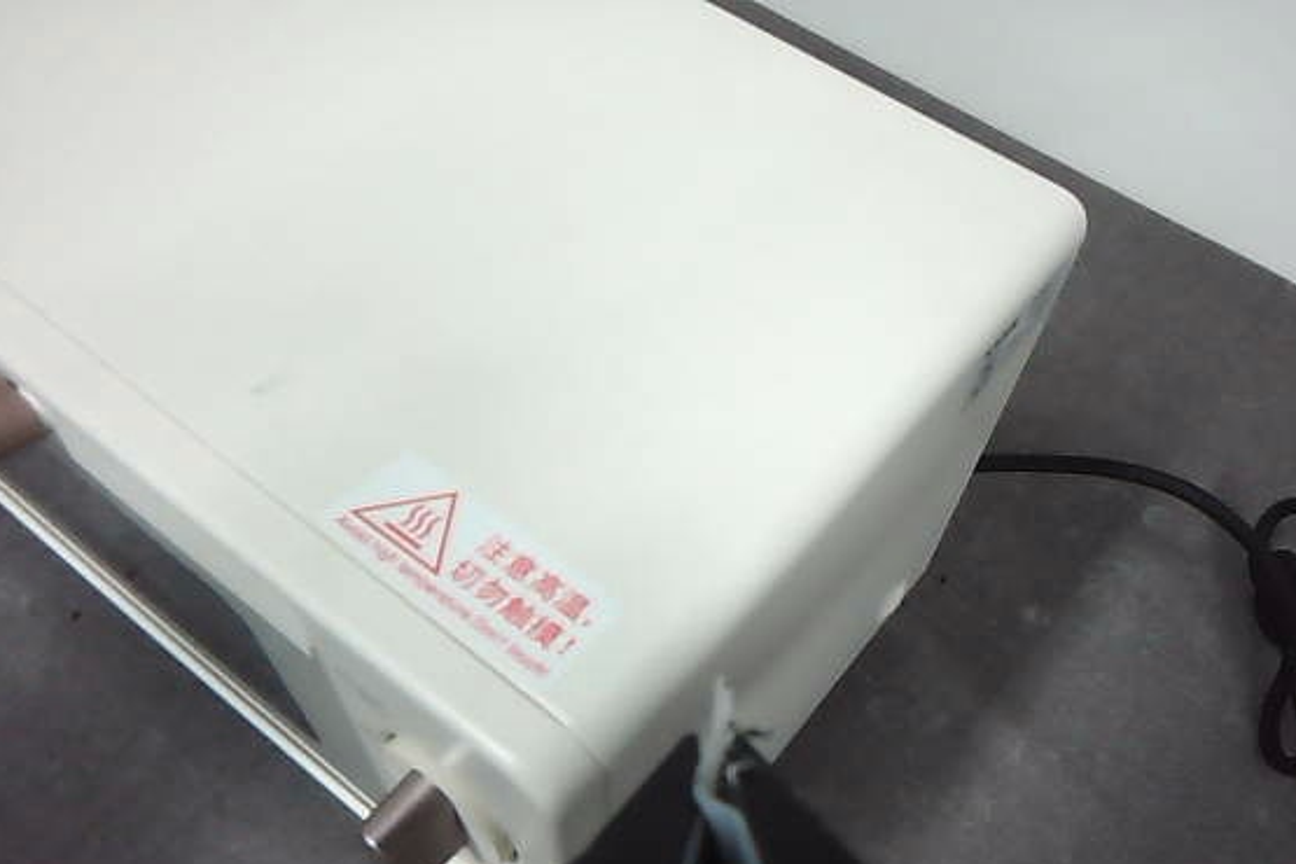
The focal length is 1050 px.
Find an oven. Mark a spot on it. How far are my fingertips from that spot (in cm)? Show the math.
Where the fingertips would meet: pixel (715, 760), depth ≈ 13.4 cm
Oven: pixel (419, 283), depth ≈ 22.5 cm
Forward = object depth - fingertip depth = 22.5 - 13.4 = 9.1 cm
Right of the fingertips ≈ -6.3 cm
Down from the fingertips ≈ -8.4 cm
Total distance = √(forward² + right² + down²) = √(9.1² + (-6.3)² + (-8.4)²) = 13.9 cm
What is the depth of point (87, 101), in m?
0.245
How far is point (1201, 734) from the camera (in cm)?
41.9
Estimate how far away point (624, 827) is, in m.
0.101
